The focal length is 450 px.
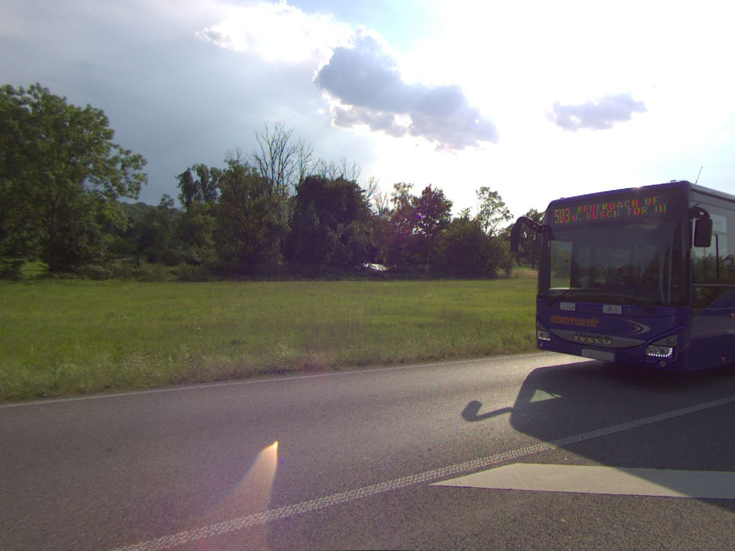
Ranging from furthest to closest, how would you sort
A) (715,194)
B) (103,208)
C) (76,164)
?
(103,208), (76,164), (715,194)

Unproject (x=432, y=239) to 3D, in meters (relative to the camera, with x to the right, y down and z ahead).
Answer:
(9.84, -5.10, 67.70)

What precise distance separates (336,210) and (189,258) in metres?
20.5

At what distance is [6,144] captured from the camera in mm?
33712

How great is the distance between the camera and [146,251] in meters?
43.2

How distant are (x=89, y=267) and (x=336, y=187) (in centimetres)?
2804

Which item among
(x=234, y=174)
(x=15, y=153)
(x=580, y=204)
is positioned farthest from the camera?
(x=234, y=174)

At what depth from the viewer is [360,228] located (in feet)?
205

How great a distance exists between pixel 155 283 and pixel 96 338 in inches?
853

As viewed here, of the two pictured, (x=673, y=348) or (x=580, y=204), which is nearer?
(x=673, y=348)

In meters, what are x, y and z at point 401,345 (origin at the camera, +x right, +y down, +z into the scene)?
(0.76, 1.53, 10.18)

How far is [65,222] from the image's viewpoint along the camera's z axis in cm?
3545

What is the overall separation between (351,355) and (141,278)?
105 ft

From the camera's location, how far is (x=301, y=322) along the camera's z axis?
1348 cm

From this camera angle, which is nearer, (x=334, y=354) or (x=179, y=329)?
(x=334, y=354)

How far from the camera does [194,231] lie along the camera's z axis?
166 feet

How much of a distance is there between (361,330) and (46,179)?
3316 centimetres

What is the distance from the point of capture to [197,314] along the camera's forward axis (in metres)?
15.3

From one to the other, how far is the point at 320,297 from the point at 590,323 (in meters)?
18.8

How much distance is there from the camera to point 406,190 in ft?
207

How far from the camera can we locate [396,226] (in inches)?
2506

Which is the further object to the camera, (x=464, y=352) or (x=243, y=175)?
(x=243, y=175)

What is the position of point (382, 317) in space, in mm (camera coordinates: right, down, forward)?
(544, 1419, 16065)
